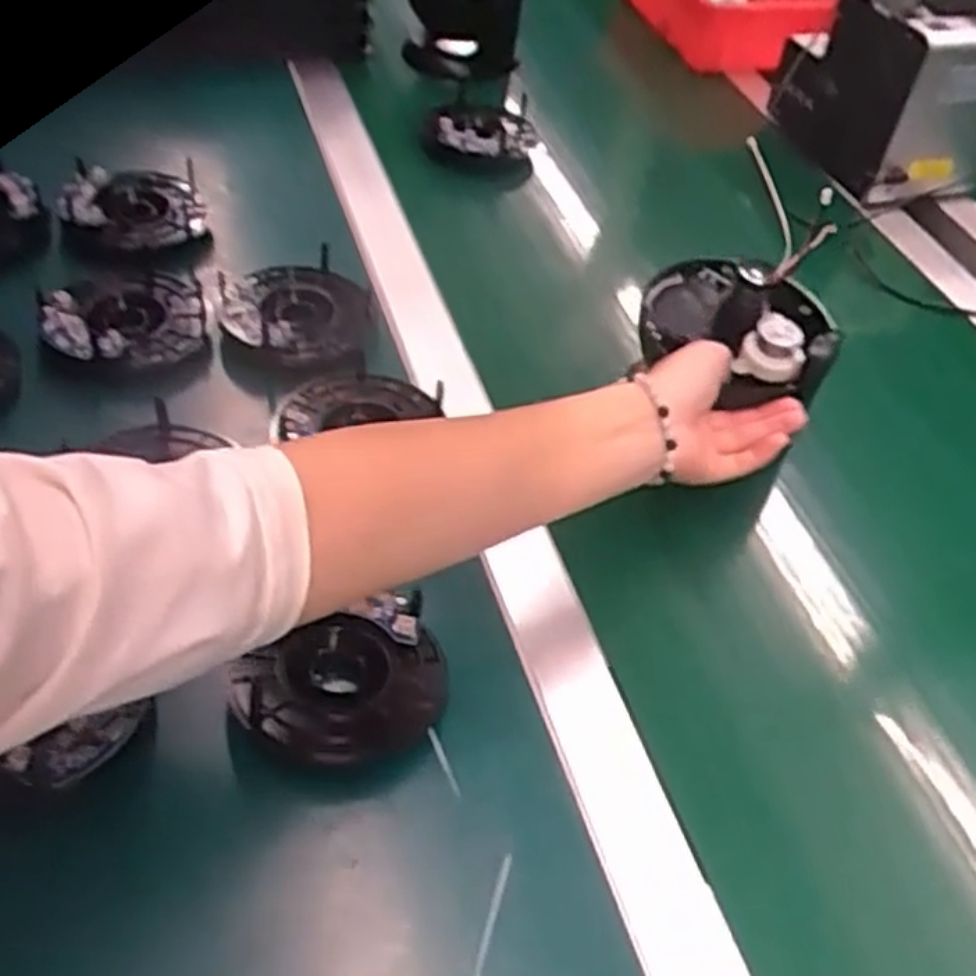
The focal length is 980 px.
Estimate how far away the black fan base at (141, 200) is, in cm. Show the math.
Opposite edges: (56, 208), (207, 209)
Actual size: about 10.9 cm
Size in the image = sqrt((207 - 56)^2 + (209 - 208)^2) = 151 px
Distance from the camera = focal length * actual size / size in the image = 980 * 10.9 / 151 = 70.7 cm
